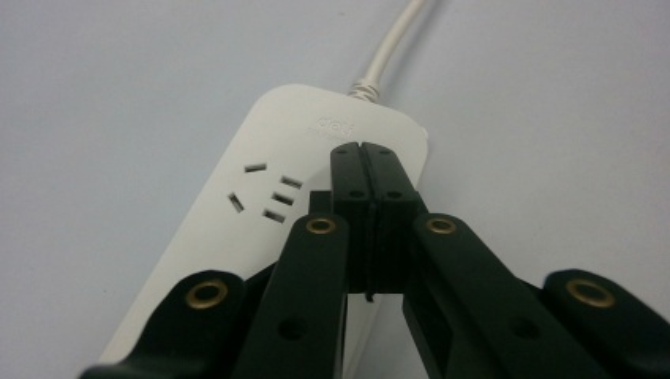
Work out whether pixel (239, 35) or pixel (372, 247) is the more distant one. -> My answer is pixel (239, 35).
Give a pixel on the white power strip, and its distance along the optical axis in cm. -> (261, 213), 11.2 cm
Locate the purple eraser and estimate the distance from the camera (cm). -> I can't find the purple eraser in this picture.
